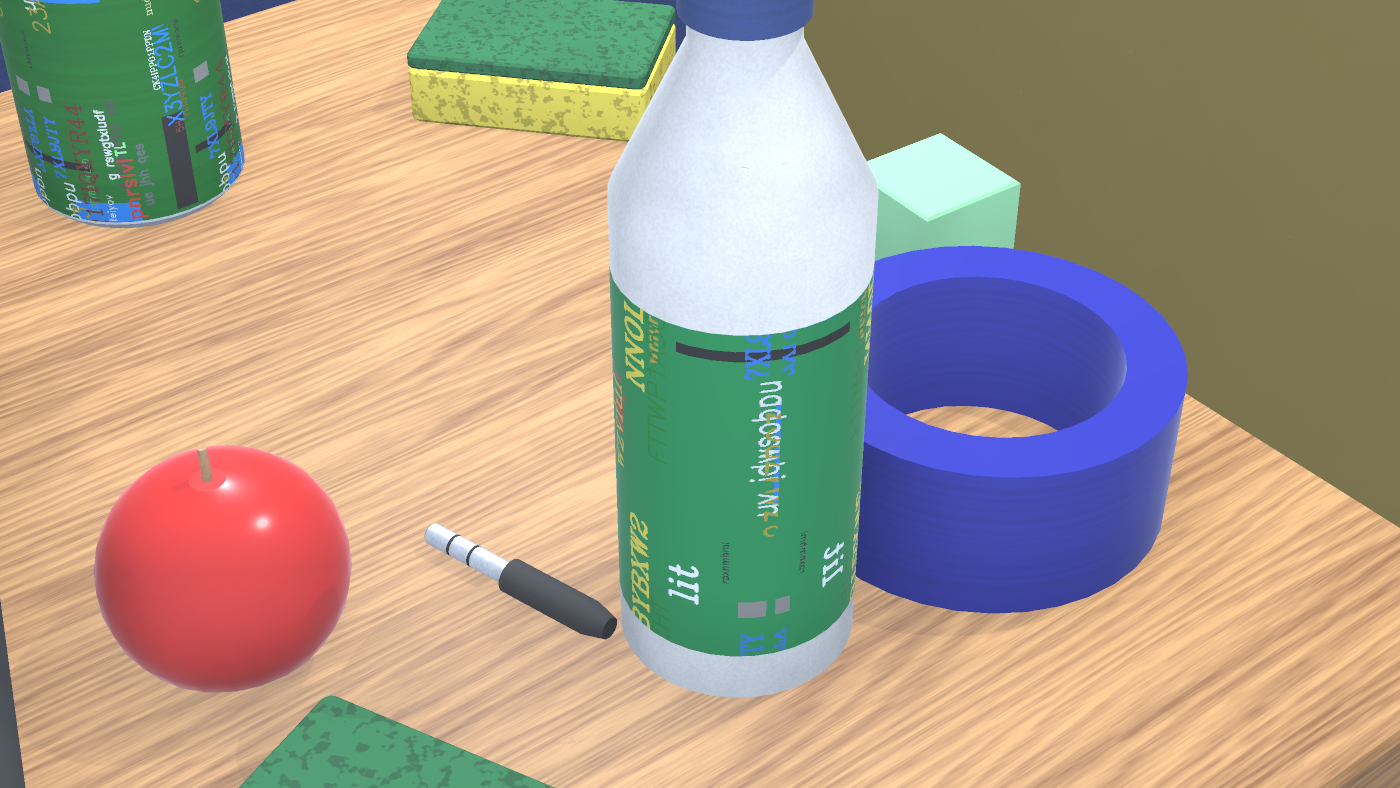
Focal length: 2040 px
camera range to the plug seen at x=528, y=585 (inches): 22
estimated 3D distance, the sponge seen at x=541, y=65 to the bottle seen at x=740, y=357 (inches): 12
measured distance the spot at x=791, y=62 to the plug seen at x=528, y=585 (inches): 7
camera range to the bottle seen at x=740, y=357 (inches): 18
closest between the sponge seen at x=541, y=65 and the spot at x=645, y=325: spot at x=645, y=325
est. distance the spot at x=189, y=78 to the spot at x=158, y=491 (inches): 9
